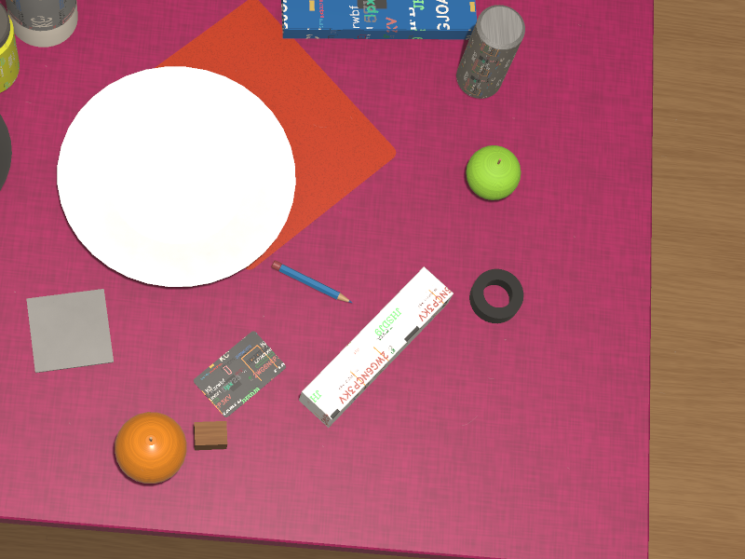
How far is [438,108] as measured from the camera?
6.221 ft

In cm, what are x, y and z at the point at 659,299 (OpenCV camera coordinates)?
(45.6, 3.2, 265.1)

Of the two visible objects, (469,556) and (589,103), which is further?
(589,103)

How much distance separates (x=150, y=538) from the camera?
243.3 centimetres

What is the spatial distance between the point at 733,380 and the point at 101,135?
121.7cm

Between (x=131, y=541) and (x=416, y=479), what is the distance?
797 mm

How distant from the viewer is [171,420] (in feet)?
5.555

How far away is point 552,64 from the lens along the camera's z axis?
1.932 metres

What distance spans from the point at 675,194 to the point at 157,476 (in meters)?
1.298

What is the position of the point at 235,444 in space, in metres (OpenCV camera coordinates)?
(-0.143, 0.173, 1.745)

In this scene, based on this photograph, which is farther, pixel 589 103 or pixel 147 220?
pixel 589 103

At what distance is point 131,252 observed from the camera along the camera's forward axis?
1784mm

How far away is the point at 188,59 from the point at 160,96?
61mm

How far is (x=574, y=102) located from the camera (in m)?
1.920

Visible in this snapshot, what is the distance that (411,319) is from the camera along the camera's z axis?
1773 millimetres

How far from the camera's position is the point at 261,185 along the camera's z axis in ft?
6.002

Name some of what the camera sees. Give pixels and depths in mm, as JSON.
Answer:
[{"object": "card", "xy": [239, 374], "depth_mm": 1769}]
